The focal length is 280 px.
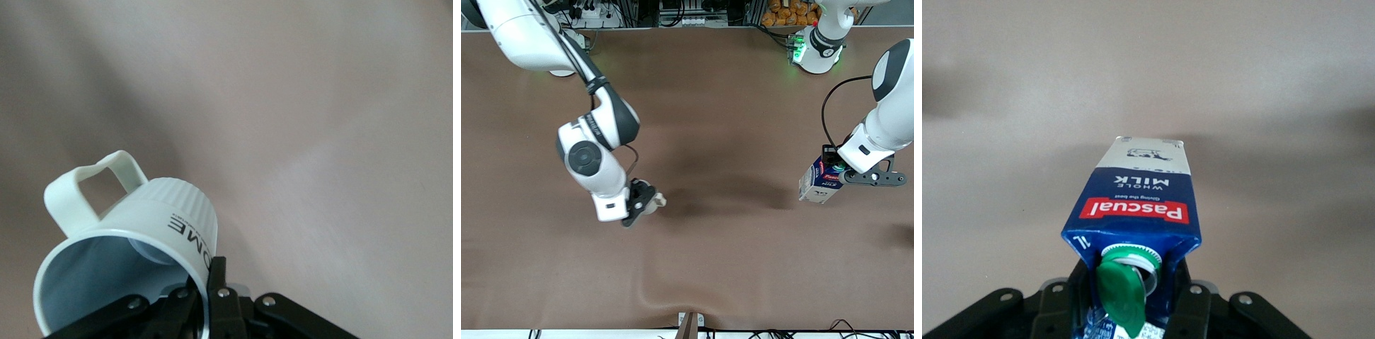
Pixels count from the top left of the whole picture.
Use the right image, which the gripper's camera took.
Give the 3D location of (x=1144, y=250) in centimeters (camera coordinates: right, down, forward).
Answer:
(-0.3, 3.7, 12.8)

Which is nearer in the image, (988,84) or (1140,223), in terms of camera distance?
(1140,223)

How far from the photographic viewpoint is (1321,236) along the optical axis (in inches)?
18.82

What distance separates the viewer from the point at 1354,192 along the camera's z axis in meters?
0.460

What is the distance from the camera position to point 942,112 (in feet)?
1.464

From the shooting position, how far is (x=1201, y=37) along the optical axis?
0.416 meters

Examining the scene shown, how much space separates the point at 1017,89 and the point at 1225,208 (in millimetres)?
395

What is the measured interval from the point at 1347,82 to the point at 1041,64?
47.8 cm

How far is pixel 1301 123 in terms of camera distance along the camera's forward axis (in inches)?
17.28

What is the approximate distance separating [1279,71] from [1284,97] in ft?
0.137

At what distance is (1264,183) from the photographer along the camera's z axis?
46.1 cm

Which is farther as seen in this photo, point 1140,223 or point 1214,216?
point 1214,216

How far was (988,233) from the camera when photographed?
1.605 feet

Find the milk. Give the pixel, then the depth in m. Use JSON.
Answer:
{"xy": [1134, 211], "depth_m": 0.141}

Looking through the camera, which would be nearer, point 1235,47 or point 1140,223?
point 1140,223

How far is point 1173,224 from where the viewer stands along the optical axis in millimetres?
133

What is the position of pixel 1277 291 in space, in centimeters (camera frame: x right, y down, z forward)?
(23.4, 22.1, 50.2)

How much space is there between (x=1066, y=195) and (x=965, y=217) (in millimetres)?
188
